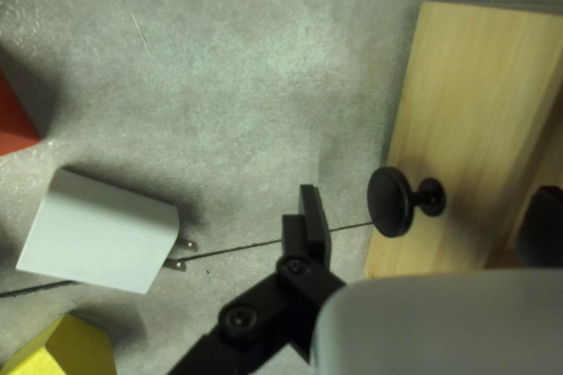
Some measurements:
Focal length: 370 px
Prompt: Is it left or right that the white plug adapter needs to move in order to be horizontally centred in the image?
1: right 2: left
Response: 1

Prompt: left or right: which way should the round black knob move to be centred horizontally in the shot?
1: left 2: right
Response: 1

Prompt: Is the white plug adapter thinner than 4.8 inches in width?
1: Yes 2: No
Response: 1

